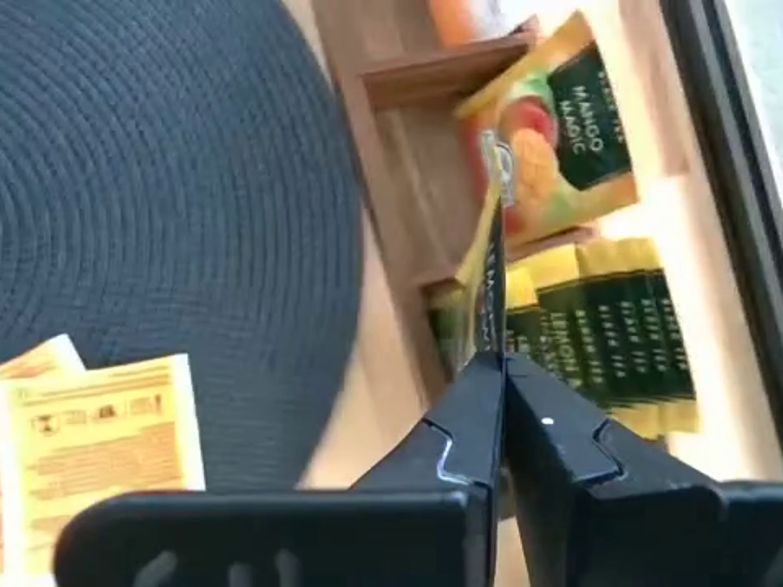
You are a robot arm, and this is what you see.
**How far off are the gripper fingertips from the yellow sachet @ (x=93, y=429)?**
6.9 in.

